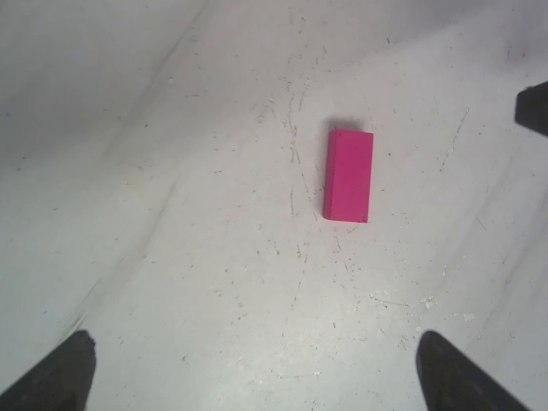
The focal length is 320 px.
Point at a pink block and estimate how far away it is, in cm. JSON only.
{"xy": [349, 166], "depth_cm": 22.7}
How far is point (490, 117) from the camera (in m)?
0.26
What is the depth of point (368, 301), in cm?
24.2
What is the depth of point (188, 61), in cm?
22.7
